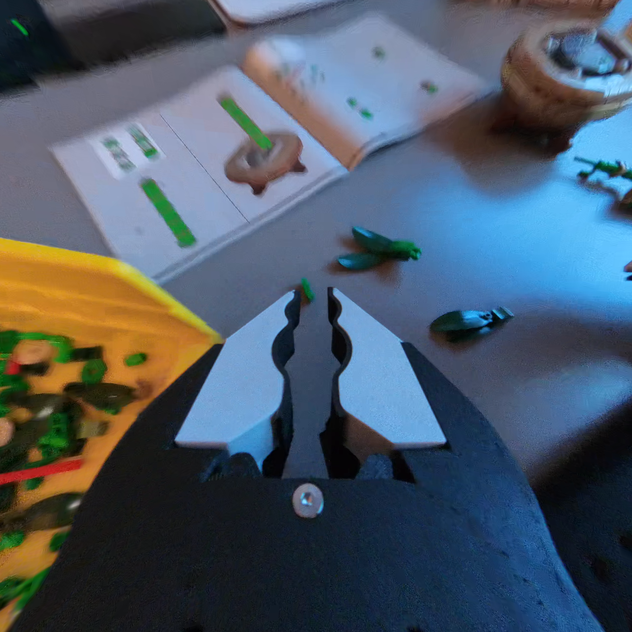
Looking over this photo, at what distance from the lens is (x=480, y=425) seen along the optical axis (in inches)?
2.66

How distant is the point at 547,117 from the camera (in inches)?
8.35

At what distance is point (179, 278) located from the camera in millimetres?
195

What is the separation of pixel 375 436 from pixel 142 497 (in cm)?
5.2

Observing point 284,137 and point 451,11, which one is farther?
point 451,11

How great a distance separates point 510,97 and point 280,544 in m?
0.336

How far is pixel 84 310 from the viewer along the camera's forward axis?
0.123 m

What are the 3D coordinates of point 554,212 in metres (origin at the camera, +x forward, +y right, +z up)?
(0.222, 0.199, 0.087)

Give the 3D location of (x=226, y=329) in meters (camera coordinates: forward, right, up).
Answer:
(0.182, -0.061, -0.009)

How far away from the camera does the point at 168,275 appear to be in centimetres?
19.6

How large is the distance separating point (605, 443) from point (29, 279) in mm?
294

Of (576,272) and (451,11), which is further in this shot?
(451,11)

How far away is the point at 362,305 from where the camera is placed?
7.50 inches

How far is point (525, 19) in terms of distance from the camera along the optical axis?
0.322 metres

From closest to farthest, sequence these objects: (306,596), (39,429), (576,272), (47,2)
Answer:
1. (306,596)
2. (39,429)
3. (576,272)
4. (47,2)

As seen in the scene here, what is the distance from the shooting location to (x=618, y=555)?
0.407ft

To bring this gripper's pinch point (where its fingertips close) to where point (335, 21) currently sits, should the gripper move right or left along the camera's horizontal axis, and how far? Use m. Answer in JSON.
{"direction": "right", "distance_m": 0.024}

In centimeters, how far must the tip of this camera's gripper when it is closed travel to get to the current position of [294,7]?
39.7

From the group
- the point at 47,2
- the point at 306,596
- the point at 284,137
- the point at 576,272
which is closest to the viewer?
the point at 306,596

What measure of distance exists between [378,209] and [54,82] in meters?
0.358

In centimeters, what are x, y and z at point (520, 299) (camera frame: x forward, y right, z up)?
(19.4, 15.0, 1.2)

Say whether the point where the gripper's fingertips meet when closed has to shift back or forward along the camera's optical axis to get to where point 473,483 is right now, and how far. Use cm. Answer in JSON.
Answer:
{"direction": "back", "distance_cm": 9.7}

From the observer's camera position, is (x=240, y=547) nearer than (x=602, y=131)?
Yes

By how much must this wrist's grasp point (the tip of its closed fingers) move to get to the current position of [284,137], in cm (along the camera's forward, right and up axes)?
(8.8, -2.8, 14.7)

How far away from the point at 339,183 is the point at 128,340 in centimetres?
20.0

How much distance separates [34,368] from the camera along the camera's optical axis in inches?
6.46

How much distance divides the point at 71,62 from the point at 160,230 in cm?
25.6
